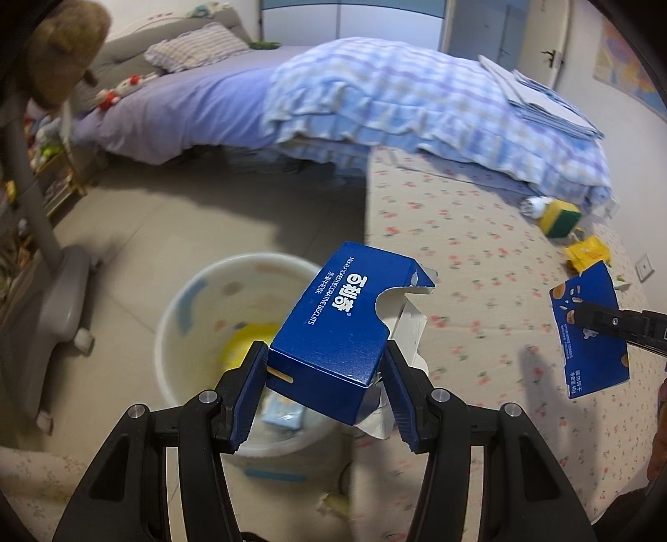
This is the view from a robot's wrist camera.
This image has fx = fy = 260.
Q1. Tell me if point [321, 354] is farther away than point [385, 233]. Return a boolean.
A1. False

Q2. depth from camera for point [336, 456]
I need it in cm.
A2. 30.5 centimeters.

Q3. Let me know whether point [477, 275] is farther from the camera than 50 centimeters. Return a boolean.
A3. False

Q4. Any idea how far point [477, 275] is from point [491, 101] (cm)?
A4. 31.9 centimeters.

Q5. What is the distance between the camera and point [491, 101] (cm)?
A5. 28.3 centimeters.

